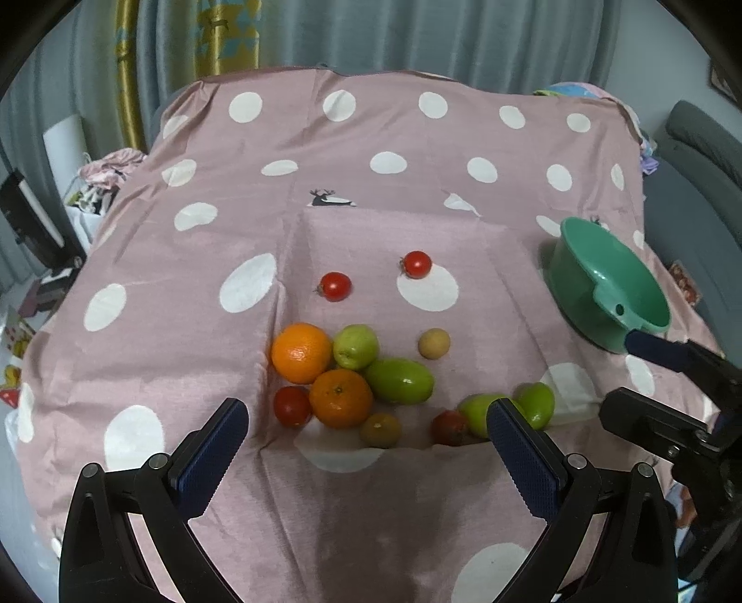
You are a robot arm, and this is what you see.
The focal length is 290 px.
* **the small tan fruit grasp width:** 1.2 inches.
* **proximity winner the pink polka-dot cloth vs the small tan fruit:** The small tan fruit.
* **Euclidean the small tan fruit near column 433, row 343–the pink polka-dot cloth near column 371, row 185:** 12.5 inches.
